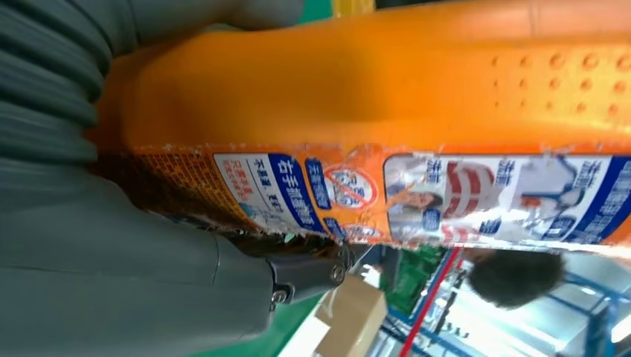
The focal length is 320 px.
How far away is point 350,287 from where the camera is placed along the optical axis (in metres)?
0.754

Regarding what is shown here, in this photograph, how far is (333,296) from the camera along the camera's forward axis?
2.449 feet

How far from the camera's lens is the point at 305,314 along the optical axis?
68.4 centimetres
